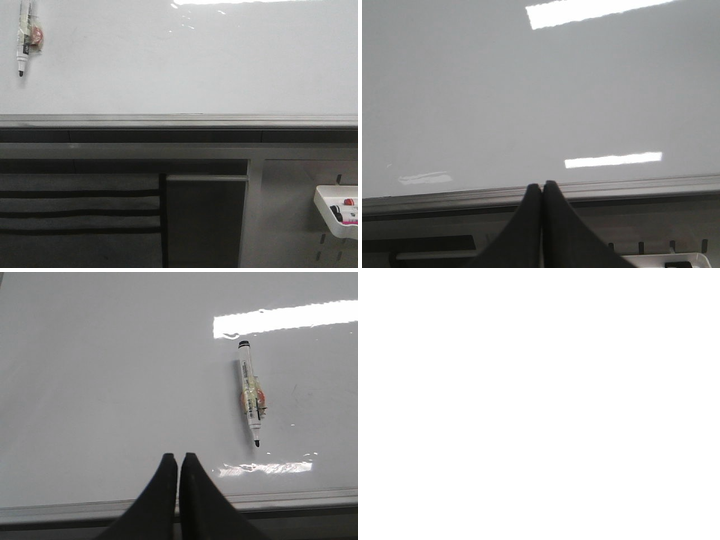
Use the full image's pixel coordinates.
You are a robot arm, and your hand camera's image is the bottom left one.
Prompt: The marker at pixel x=250, y=400 or the board at pixel x=112, y=384 — which is the hand nearer to?
Response: Pretty sure it's the marker.

